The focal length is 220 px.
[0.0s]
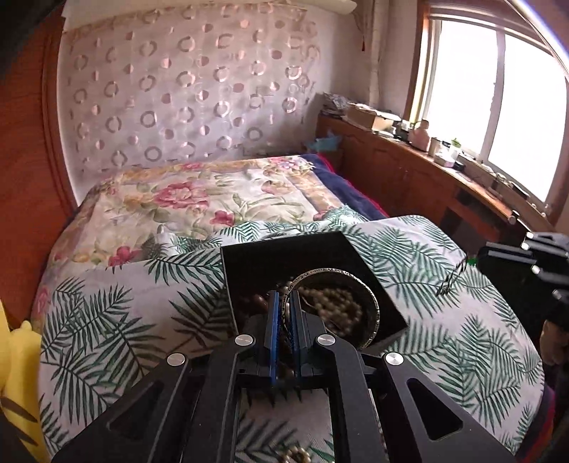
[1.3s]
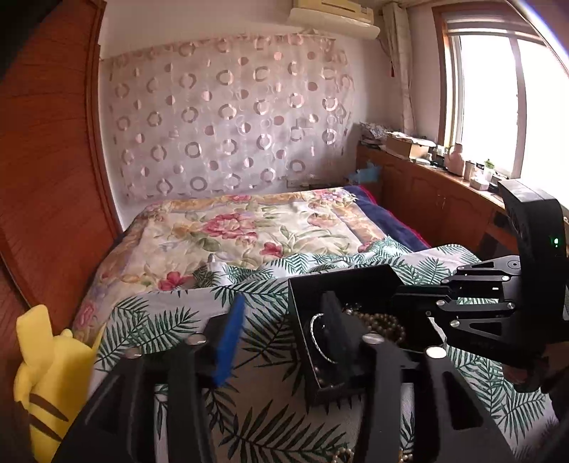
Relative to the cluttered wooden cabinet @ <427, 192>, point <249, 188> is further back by 0.705 m.
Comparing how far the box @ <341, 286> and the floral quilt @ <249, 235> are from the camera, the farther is the floral quilt.
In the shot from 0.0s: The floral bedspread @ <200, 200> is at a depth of 0.892 m.
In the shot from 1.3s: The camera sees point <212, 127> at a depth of 1.666 m.
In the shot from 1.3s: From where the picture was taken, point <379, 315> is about 0.224 m away.
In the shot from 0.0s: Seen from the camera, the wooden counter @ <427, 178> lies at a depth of 1.132 m.
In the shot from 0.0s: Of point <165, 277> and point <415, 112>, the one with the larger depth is point <415, 112>.
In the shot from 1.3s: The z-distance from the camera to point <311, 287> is 0.234 m.
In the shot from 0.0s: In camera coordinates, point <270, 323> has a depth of 0.090 m.
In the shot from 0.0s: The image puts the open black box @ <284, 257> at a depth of 0.216 m.
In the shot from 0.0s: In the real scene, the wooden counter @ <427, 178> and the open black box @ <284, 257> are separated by 1.329 m, point to point.
